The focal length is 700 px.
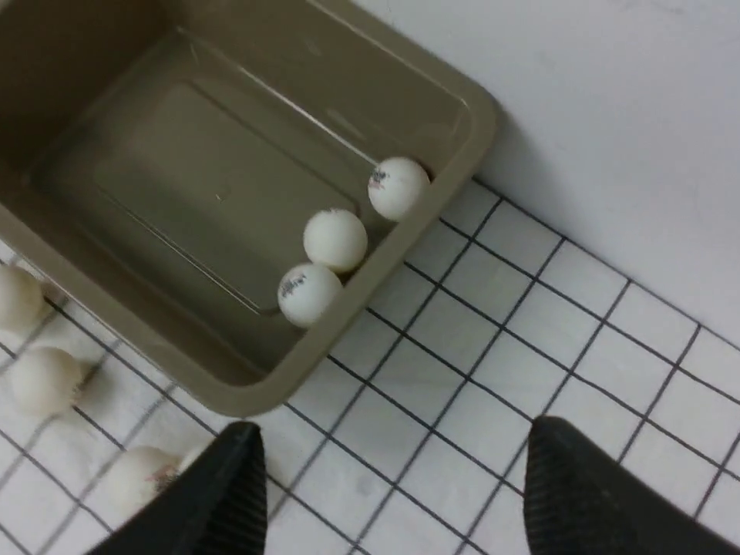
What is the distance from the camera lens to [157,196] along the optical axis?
0.48 metres

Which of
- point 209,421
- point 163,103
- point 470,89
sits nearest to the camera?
point 470,89

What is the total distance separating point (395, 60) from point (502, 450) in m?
0.23

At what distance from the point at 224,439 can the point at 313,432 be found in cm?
31.8

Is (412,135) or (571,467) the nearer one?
(571,467)

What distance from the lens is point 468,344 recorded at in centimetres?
43.3

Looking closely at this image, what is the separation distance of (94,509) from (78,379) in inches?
3.00

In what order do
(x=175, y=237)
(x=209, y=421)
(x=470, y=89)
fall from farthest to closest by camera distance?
(x=175, y=237) > (x=209, y=421) > (x=470, y=89)

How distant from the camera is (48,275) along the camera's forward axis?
366mm

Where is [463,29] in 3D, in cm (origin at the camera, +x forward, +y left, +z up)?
(36.9, -4.9, 12.9)

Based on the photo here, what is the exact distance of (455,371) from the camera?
42.8cm

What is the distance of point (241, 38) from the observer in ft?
1.61

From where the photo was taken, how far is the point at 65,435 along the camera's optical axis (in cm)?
42.6

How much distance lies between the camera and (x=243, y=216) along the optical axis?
0.47 m

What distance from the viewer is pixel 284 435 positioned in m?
0.42

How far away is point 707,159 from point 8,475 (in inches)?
16.52

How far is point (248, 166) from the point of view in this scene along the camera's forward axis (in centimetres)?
48.4

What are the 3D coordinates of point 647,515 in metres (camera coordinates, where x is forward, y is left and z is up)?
(0.083, -0.033, -0.028)

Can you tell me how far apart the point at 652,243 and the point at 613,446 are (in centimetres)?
12.0

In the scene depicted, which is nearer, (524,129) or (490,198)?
(524,129)

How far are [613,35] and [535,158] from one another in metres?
0.12

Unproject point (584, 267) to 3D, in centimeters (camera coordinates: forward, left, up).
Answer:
(44.7, -13.7, 0.7)

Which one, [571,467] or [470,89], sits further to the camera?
[470,89]
